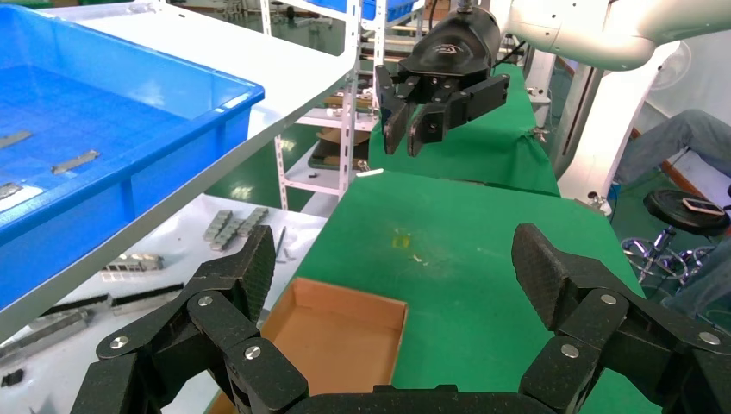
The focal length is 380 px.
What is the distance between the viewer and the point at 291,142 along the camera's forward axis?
2539 millimetres

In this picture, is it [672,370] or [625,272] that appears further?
[625,272]

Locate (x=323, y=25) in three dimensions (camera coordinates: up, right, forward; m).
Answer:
(3.072, -0.705, 6.162)

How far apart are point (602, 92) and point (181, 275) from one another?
1.758m

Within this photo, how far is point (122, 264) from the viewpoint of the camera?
78.8 cm

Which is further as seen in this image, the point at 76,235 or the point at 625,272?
the point at 625,272

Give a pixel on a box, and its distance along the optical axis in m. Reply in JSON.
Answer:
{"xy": [340, 335], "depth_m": 0.556}

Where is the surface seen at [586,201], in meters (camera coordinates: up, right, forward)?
(0.051, 1.091, 1.847)

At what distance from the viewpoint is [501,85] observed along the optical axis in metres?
0.319

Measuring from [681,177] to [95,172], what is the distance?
347.6 cm

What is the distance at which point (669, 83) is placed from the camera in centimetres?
276.1

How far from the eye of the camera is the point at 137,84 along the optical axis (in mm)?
471

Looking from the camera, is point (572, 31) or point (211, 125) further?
point (572, 31)

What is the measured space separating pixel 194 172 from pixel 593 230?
2.647 feet

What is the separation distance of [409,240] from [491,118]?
86.4cm

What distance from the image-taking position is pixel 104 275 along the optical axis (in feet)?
2.565

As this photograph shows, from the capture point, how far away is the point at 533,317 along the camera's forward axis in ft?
1.988

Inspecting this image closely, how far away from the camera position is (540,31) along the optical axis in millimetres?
511
